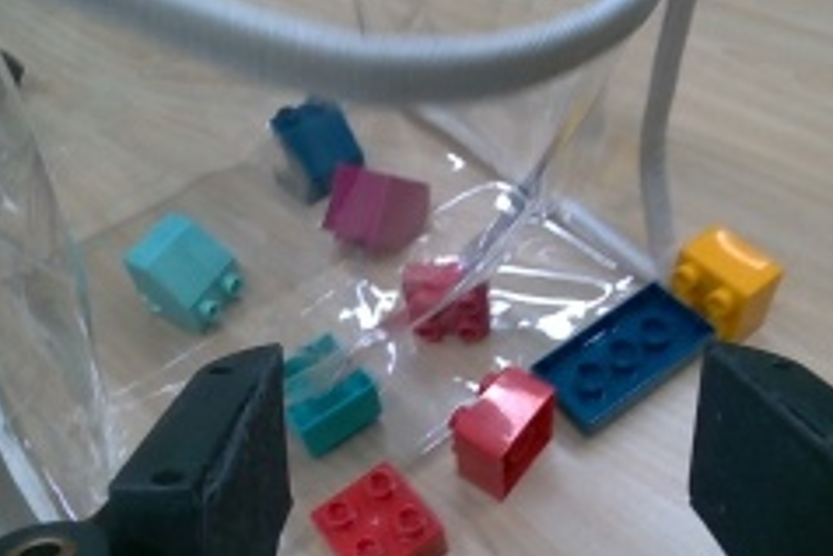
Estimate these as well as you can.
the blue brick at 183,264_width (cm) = 4.2
